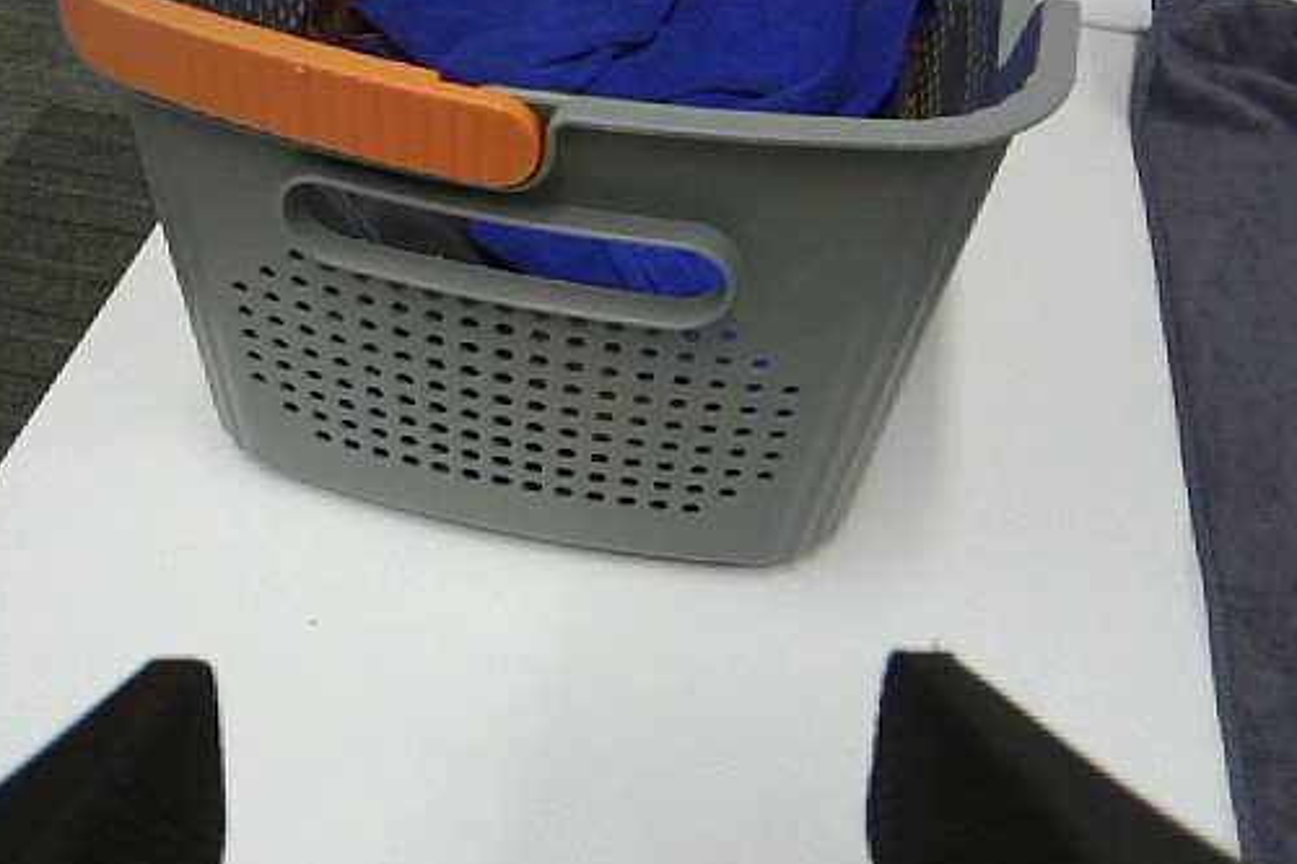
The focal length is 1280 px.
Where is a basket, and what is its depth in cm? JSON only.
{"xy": [413, 377], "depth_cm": 38.4}
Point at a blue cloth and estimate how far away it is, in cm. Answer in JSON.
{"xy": [761, 6], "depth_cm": 54.2}
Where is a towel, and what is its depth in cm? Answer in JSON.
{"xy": [1256, 110], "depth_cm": 63.1}
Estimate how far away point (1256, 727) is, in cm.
41.0
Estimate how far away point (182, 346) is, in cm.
50.1
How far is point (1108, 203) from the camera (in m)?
0.585
